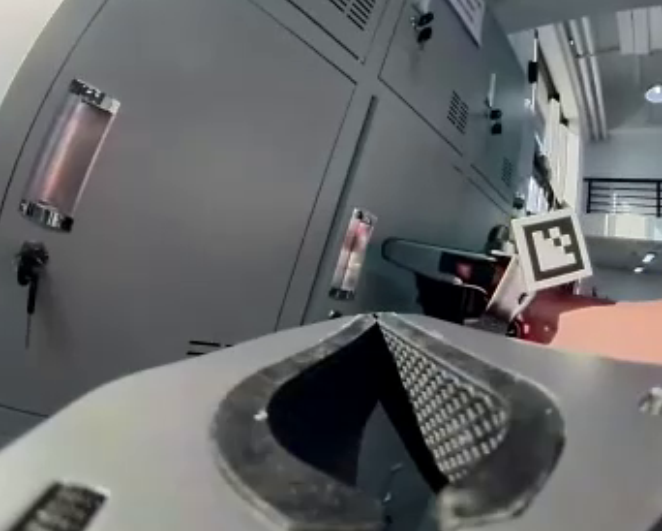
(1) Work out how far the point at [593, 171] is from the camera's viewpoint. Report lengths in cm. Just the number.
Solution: 482
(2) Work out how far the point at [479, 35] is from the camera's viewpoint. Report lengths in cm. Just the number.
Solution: 45
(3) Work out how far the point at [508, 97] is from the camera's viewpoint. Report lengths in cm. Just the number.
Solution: 59
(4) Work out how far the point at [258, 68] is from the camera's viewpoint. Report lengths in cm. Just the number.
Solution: 23
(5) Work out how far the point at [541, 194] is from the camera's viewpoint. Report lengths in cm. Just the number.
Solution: 347
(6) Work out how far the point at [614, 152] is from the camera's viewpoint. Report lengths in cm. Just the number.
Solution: 436
